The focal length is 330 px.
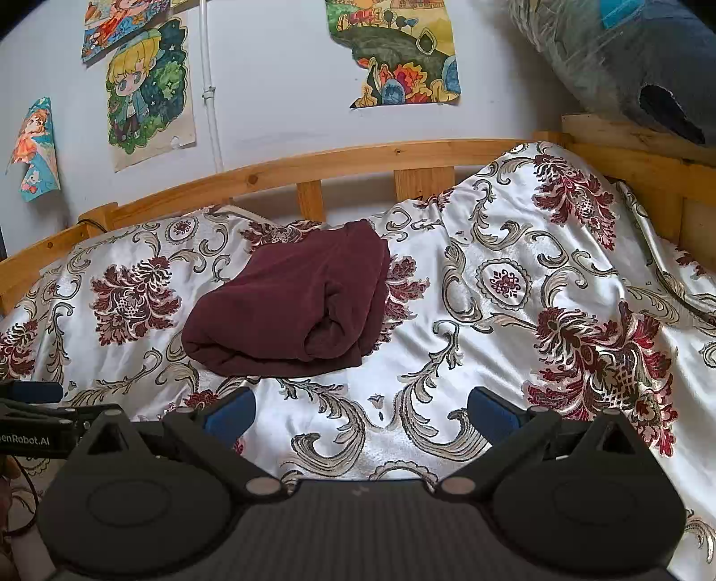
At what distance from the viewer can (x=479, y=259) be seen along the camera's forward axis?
1.299 ft

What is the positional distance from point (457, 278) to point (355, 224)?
5.93 inches

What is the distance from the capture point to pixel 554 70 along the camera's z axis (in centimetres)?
41.4

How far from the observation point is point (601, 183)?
1.267 ft

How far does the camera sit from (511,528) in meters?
0.044

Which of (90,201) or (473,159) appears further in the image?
(90,201)

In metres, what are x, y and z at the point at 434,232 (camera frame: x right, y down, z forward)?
(0.099, -0.108, 0.441)

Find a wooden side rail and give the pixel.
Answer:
(636, 165)

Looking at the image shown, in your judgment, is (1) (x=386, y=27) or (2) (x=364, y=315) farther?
(1) (x=386, y=27)

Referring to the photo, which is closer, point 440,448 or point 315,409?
point 440,448

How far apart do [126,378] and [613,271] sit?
580 millimetres

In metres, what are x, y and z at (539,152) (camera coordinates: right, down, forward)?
(0.284, -0.254, 0.434)

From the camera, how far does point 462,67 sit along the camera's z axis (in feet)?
1.738

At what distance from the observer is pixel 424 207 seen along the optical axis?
0.548 metres

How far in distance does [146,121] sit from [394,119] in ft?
1.847

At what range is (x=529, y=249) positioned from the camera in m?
0.359

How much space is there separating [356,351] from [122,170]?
739mm

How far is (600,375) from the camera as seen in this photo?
0.216 m
